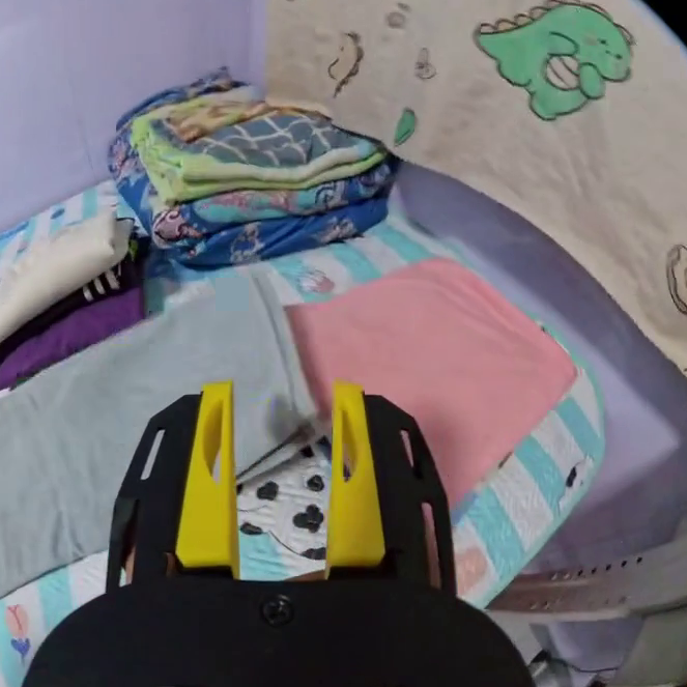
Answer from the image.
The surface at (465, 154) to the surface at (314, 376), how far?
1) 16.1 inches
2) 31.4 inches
1)
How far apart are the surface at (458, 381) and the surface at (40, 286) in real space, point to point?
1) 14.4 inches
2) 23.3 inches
2)
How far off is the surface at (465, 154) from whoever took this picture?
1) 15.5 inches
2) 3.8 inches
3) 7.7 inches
1)
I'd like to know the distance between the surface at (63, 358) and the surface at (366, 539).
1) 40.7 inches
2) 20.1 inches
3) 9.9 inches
2)
